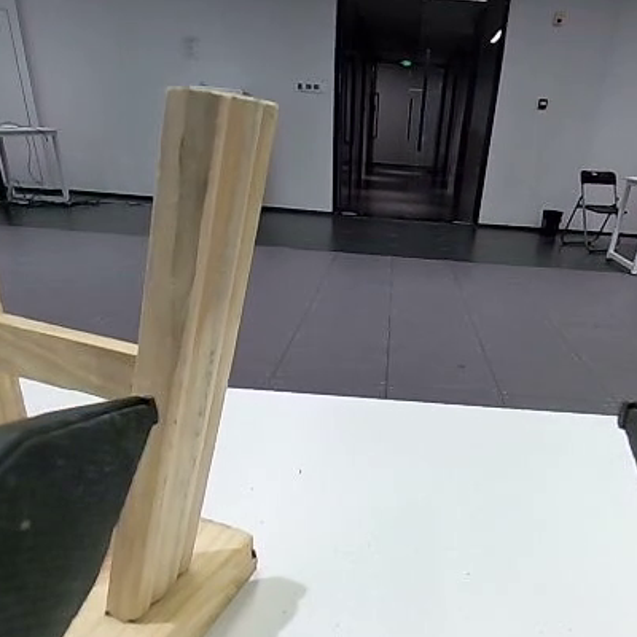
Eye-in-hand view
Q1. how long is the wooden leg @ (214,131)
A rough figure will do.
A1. ~22 cm.

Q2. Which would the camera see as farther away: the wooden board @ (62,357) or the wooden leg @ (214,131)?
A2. The wooden board.

